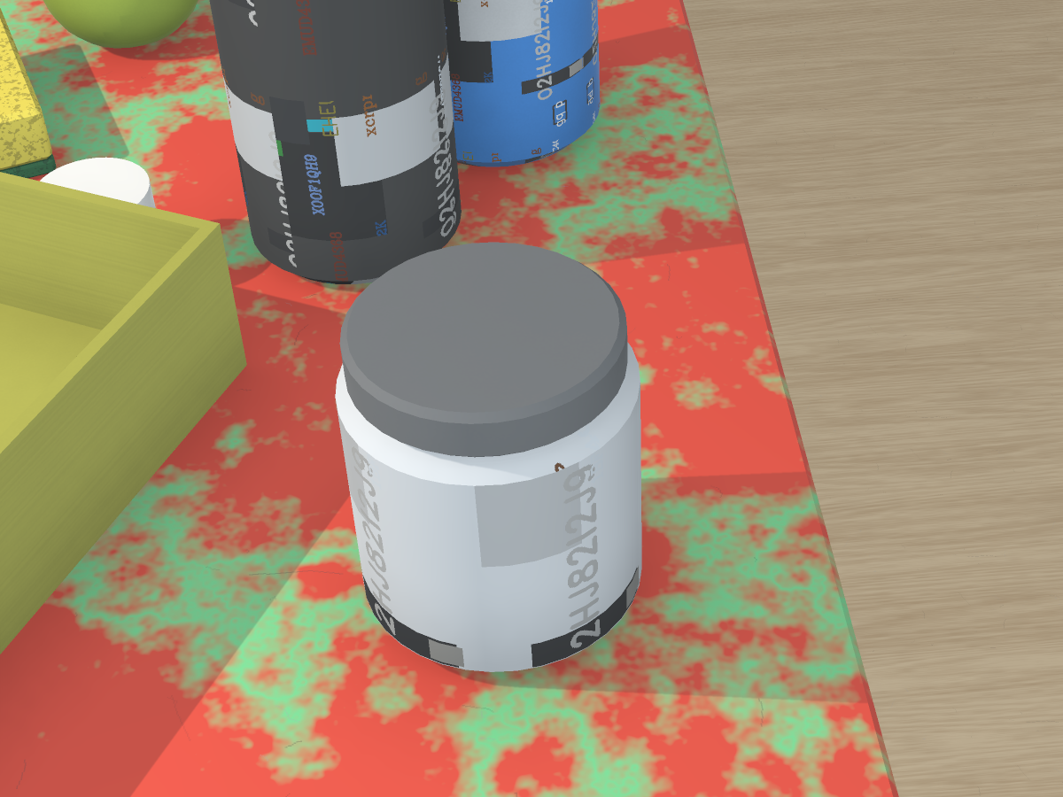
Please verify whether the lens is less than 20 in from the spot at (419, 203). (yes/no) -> no
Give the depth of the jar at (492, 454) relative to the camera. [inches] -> That's 18.0 in.
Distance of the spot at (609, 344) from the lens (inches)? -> Looks like 18.4 in.
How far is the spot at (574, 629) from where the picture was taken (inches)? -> That's 19.8 in.
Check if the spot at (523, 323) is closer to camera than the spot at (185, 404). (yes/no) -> yes
